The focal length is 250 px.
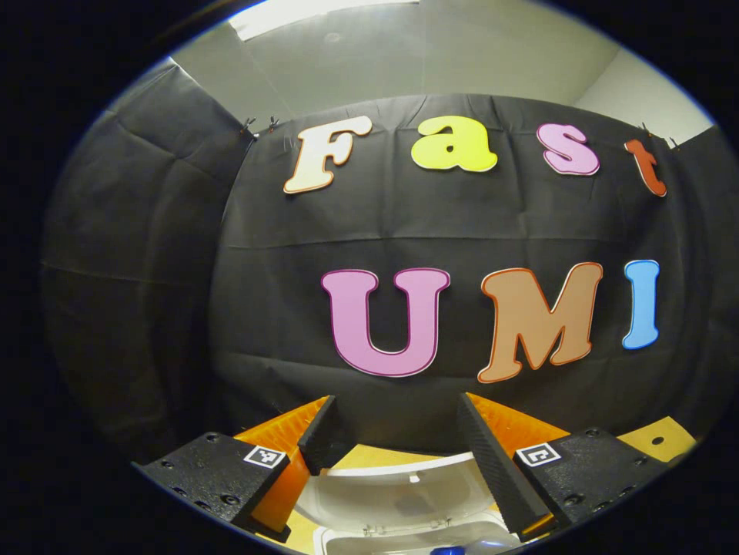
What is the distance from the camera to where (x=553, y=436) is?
0.061 metres

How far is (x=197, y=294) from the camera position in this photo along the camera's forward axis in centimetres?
58.2

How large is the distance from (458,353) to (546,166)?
58.7cm

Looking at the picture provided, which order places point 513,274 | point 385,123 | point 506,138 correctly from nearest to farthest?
point 513,274
point 506,138
point 385,123

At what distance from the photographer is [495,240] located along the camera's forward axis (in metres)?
0.469

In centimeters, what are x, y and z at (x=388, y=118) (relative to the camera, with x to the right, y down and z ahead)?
(3.9, -56.7, 61.1)

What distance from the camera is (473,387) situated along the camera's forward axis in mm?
480

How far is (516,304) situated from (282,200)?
2.234 feet

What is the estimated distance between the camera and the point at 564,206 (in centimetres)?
42.1

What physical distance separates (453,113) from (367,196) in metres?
0.418

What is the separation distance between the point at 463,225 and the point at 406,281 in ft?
0.620

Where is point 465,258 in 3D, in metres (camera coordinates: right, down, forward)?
(0.201, -0.046, 0.484)

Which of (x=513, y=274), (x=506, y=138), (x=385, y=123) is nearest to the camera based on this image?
(x=513, y=274)

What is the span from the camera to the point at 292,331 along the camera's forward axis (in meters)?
0.604

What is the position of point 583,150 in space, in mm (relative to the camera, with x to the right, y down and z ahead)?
(591, -427, 397)

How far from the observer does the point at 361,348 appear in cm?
55.0

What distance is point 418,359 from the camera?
511 mm

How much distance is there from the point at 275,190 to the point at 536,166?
2.429 feet

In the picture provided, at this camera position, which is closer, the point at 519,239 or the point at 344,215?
the point at 519,239

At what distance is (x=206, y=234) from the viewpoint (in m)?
0.613

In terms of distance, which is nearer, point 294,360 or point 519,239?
point 519,239

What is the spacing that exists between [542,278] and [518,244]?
0.330 feet

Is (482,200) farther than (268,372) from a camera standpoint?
No
